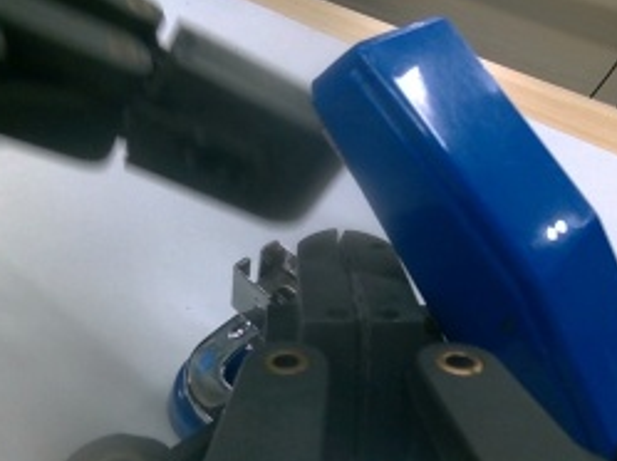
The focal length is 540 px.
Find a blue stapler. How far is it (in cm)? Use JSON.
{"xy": [474, 206], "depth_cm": 6.5}
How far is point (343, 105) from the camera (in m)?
0.078
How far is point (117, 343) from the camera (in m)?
0.156
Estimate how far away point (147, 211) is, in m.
0.199
